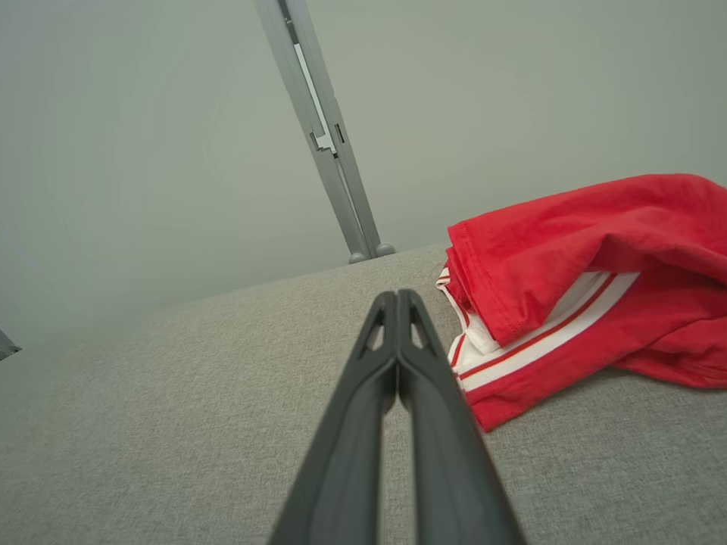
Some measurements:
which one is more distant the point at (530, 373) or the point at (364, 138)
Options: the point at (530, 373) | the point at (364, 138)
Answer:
the point at (364, 138)
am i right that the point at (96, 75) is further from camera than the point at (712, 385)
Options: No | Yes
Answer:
Yes
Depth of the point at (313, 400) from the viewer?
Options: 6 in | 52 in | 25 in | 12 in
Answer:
12 in
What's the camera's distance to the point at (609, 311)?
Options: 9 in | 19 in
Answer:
9 in
